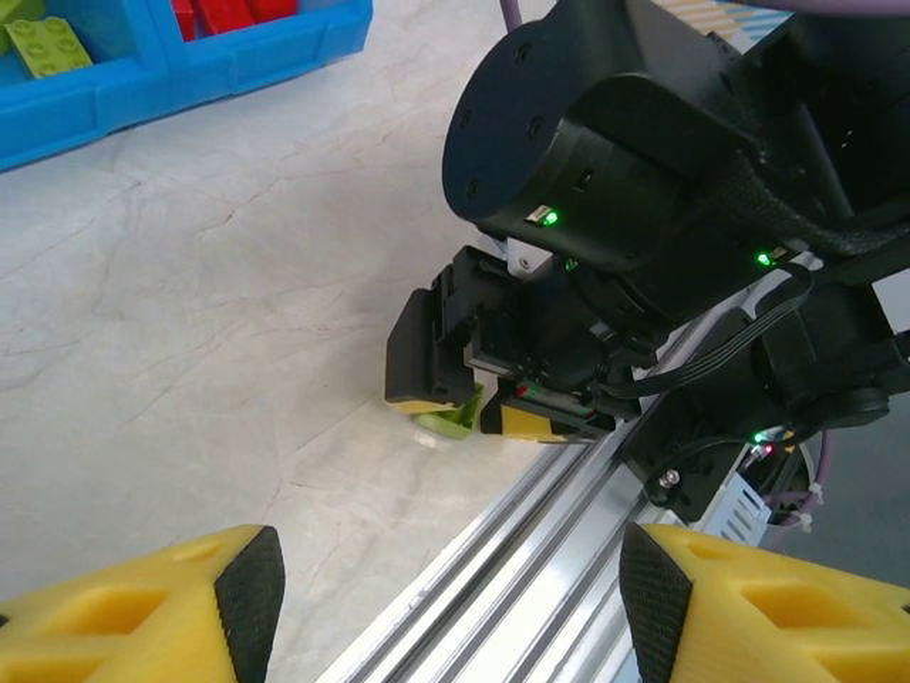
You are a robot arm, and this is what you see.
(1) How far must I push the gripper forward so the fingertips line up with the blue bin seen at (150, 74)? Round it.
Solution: Something like 27cm.
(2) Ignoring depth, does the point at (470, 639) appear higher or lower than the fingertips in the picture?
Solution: In the picture, the point at (470, 639) appears lower than the fingertips.
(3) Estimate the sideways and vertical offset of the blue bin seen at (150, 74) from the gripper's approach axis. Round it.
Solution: Move the gripper 16cm left and 7cm up.
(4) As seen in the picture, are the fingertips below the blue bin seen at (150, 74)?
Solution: Yes.
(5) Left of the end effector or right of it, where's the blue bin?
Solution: I'm going with left.
